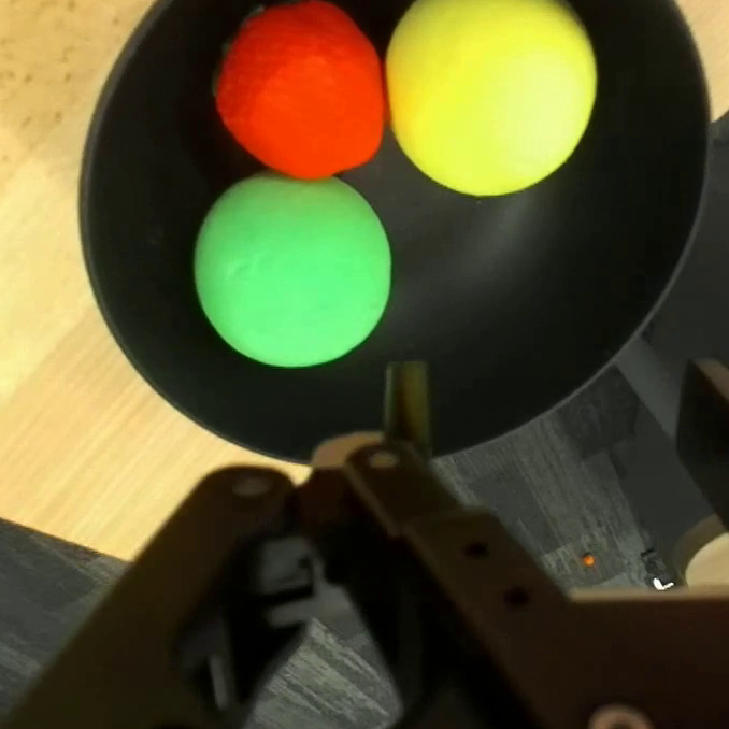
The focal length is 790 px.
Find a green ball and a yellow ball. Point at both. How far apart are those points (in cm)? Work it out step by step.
Green ball: pixel (292, 248), depth ~ 21.3 cm
Yellow ball: pixel (488, 57), depth ~ 18.6 cm
Difference across the image ~ 6.5 cm
Depth difference = 21.3 - 18.6 = 2.7 cm
Distance = sqrt(difference across the image**2 + depth difference**2) = sqrt(6.5**2 + 2.7**2) = 7.0 cm
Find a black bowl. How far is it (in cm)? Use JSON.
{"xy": [531, 272], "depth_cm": 27.6}
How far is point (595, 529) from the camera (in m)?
2.054
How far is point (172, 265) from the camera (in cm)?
23.1
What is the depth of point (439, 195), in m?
0.272
